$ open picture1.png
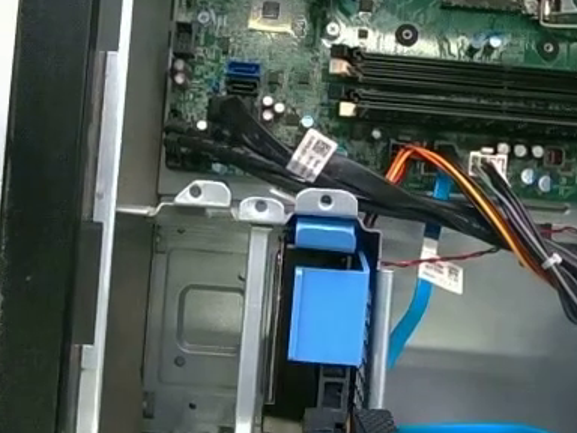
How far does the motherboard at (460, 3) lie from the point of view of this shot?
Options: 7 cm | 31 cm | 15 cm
31 cm
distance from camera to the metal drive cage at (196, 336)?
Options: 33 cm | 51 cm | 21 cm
33 cm
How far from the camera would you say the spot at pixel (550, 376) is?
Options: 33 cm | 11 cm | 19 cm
33 cm
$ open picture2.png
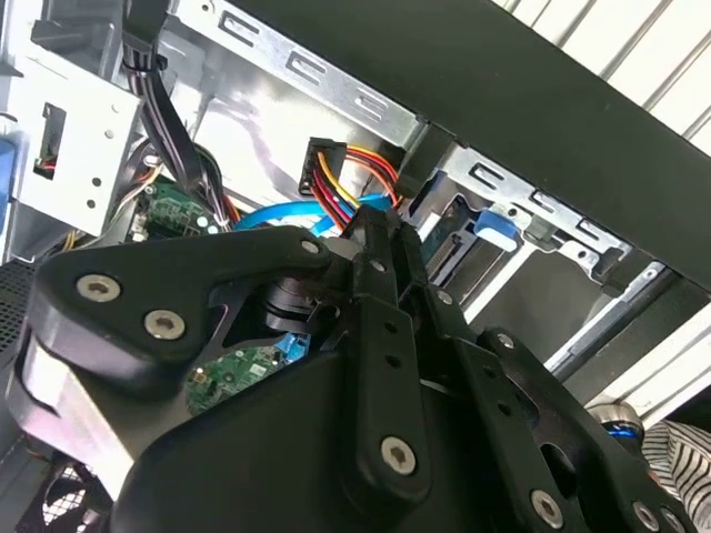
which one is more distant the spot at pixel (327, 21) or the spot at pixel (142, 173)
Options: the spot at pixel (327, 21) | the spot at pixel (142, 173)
the spot at pixel (142, 173)
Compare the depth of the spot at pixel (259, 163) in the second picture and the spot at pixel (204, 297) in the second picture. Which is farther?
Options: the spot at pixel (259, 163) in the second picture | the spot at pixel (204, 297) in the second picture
the spot at pixel (259, 163) in the second picture
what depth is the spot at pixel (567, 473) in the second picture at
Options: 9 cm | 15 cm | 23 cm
9 cm
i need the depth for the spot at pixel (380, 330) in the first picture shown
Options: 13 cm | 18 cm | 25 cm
18 cm
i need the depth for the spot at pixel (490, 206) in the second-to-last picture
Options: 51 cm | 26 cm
26 cm
